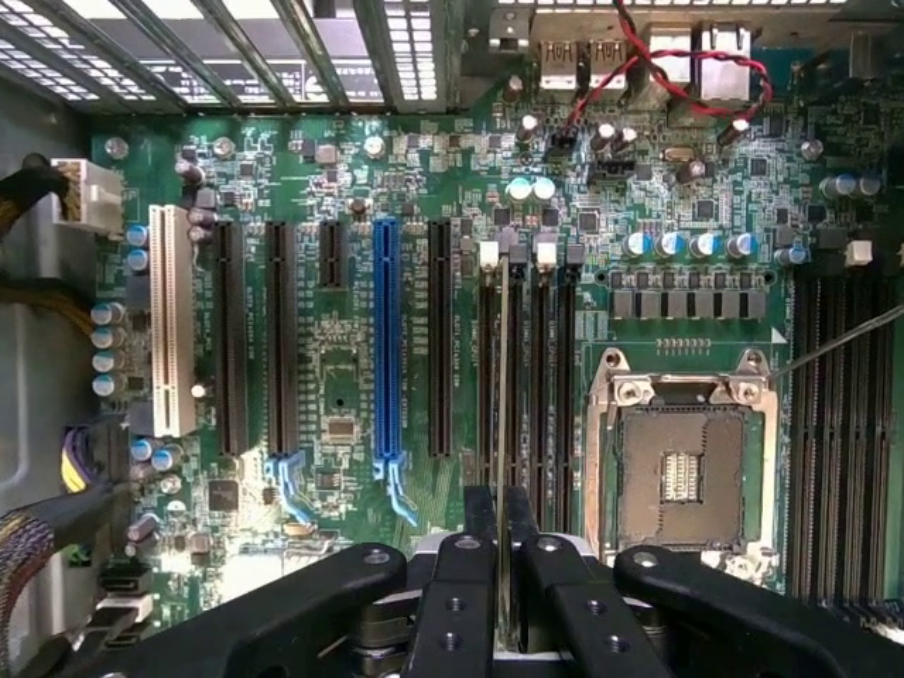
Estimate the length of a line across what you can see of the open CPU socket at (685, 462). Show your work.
Physical size: about 7.5 cm
Edges: (586, 460), (774, 464)
Size in the image = sqrt((774 - 586)^2 + (464 - 460)^2) = 188 px
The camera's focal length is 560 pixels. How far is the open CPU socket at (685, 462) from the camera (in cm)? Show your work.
Distance from the camera = focal length * physical size / size in the image = 560 * 7.5 / 188 = 22.3 cm
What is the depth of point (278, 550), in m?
0.221
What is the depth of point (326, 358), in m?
0.218
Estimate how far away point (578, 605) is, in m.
0.086
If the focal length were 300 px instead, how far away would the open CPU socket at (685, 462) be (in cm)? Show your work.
Distance from the camera = focal length * physical size / size in the image = 300 * 7.5 / 188 = 12.0 cm
